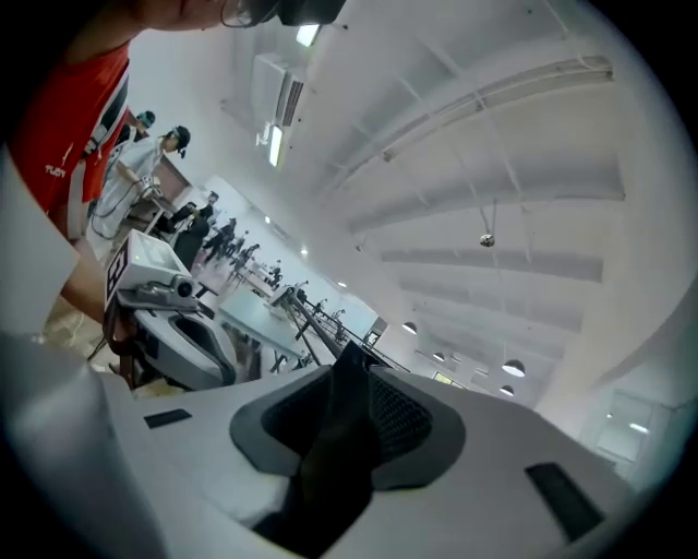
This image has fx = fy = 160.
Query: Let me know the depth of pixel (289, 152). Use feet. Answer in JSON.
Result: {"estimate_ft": 9.6}
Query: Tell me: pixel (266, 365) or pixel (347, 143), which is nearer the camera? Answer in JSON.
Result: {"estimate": "pixel (266, 365)"}
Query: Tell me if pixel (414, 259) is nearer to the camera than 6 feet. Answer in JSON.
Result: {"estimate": false}
